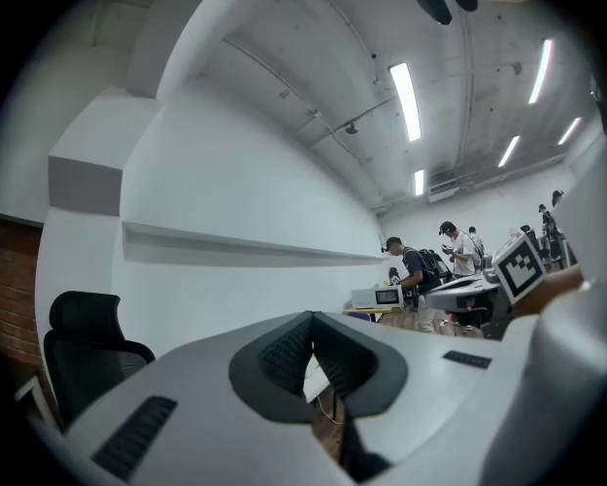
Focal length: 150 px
The depth gap between pixel (323, 287) and the farther pixel (437, 231) is 1.90 metres.
Of pixel (303, 175) and pixel (396, 222), the more remote from the camera is pixel (396, 222).
Pixel (323, 287) and pixel (396, 222) sit about 4.09 metres from each other.
